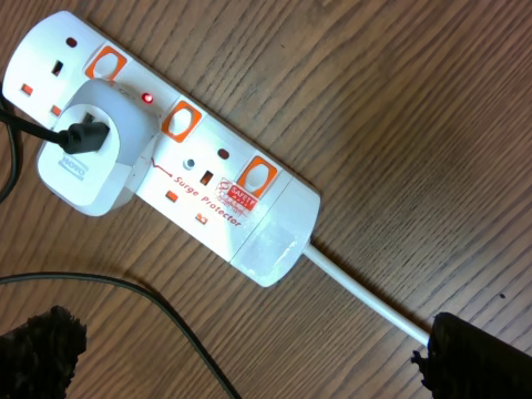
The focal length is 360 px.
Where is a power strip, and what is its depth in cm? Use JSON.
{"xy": [216, 184], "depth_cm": 20.9}
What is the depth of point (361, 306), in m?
0.240
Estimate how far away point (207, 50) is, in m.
0.220
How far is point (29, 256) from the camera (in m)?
0.267
